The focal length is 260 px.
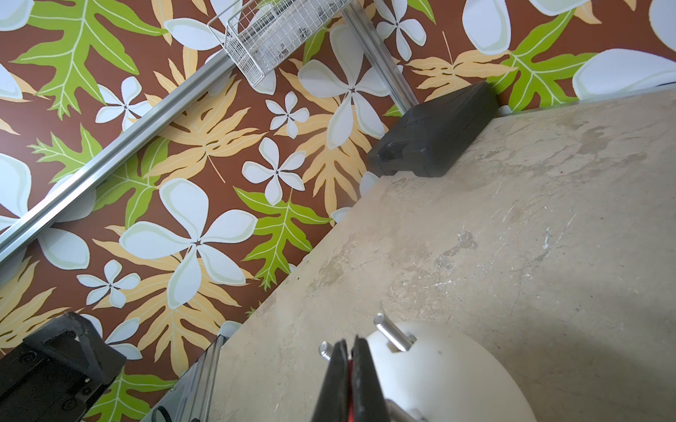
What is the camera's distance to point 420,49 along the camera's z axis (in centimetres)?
54.6

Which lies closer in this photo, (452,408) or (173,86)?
(452,408)

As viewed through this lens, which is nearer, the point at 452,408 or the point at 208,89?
the point at 452,408

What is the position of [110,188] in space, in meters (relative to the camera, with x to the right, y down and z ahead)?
(-0.445, -0.041, 0.520)

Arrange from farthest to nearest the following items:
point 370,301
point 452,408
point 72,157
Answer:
1. point 72,157
2. point 370,301
3. point 452,408

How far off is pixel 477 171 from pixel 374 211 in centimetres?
21.0

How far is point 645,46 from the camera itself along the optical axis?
287 mm

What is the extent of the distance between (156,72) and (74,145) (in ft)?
0.638

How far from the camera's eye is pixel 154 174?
54.0 cm

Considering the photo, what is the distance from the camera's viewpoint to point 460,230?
330 mm

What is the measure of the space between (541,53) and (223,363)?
75.8cm

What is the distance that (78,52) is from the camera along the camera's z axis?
47.2cm

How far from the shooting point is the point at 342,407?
2.58 inches

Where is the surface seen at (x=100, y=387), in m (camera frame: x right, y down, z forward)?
(-0.196, 0.137, 0.220)

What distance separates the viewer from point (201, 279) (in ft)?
1.983

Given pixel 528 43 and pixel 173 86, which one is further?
pixel 173 86

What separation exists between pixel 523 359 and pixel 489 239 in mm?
128

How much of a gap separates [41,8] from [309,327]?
2.199ft

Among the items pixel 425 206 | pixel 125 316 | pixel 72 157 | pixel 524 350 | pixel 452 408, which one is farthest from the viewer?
pixel 125 316

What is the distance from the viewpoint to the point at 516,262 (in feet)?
0.815

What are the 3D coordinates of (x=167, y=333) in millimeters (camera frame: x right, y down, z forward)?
(-387, 260, 599)

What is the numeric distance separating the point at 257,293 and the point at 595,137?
68.0cm

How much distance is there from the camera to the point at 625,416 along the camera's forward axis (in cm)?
14.2
